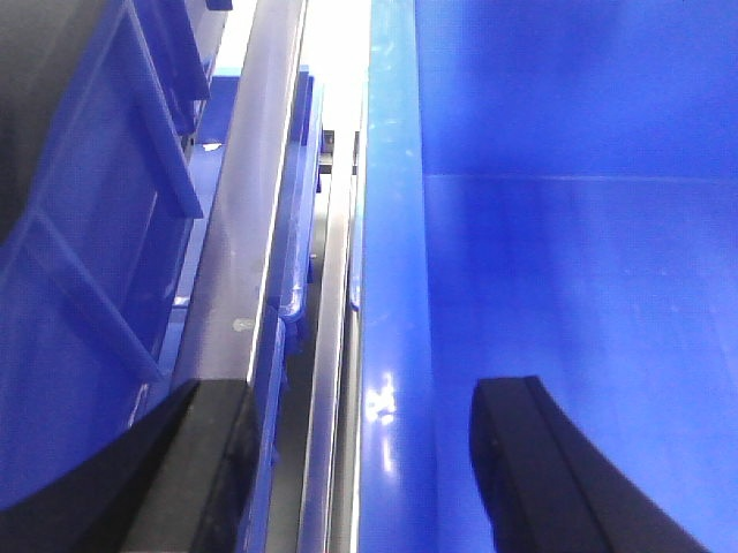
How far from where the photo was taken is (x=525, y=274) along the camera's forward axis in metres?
0.325

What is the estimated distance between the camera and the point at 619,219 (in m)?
0.344

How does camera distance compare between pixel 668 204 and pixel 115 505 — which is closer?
pixel 115 505

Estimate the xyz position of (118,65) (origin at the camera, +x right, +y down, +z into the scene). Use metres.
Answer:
(-0.091, -0.072, 0.223)

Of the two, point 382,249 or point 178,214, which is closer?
point 382,249

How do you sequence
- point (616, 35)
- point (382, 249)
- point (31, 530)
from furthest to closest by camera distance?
1. point (616, 35)
2. point (382, 249)
3. point (31, 530)

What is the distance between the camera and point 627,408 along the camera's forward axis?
288 mm

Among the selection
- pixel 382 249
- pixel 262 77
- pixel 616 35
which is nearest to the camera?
pixel 382 249

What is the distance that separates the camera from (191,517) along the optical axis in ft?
0.254

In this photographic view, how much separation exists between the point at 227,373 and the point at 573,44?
22.2 cm

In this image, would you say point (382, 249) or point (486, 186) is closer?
point (382, 249)

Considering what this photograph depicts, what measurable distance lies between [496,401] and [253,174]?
0.264 meters

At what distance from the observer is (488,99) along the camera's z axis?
300mm

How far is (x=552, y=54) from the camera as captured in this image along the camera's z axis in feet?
0.887

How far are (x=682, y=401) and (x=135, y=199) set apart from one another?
285mm

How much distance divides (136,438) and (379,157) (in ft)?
0.358

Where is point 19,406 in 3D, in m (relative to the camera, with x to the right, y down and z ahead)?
(-0.100, 0.046, 0.171)

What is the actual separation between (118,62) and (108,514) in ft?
0.635

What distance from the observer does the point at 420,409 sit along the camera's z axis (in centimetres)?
14.8

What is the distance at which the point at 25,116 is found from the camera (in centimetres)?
16.9

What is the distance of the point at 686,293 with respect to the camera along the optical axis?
0.321 metres

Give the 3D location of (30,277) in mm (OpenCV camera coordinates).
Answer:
(-97, 8, 172)

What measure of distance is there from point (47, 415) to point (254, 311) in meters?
0.115
